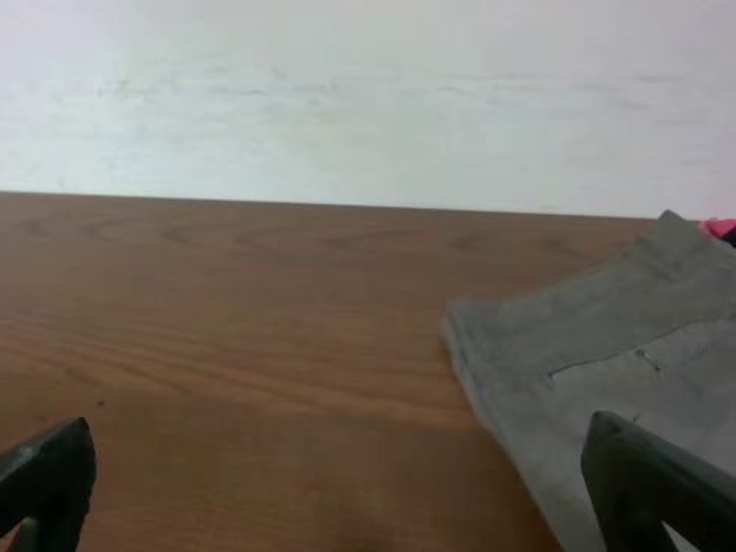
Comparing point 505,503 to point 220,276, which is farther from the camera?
point 220,276

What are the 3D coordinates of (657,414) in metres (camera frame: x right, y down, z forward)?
(0.175, 0.084, 0.312)

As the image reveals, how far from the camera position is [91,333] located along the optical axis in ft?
1.33

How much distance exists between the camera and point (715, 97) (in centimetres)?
50.8

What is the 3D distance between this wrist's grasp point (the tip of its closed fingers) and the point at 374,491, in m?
0.21

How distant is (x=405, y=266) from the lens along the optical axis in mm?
497

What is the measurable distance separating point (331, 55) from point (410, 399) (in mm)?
378

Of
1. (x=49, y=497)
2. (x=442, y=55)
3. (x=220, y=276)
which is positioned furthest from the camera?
(x=442, y=55)

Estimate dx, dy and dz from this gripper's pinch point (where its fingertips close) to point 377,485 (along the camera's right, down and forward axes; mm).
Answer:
(12, 86, 191)

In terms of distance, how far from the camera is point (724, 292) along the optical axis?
400mm

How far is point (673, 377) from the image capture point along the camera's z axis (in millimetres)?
333

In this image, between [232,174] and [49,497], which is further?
[232,174]

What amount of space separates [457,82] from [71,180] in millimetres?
525

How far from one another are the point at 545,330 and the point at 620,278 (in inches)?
3.94

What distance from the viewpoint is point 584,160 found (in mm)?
551

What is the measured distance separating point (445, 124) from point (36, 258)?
473 millimetres

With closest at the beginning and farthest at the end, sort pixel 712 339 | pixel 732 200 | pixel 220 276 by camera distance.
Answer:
pixel 712 339, pixel 220 276, pixel 732 200

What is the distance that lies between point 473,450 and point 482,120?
366 millimetres

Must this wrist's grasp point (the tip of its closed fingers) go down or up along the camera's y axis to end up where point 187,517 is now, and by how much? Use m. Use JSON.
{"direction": "down", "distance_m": 0.099}

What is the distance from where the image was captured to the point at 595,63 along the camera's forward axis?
505 mm

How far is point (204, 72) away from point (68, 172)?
25.9 centimetres

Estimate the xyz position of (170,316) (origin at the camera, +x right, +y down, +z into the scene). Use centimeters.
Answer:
(-17.4, 3.6, 42.8)

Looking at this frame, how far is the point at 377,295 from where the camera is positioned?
45.5 cm

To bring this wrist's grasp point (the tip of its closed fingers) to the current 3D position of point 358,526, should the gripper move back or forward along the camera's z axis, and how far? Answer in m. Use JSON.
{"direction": "forward", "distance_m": 0.170}

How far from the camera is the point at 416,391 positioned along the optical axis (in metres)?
0.35

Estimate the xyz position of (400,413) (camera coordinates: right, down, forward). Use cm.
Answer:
(2.1, 9.1, 33.4)

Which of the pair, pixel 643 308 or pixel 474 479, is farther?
pixel 643 308
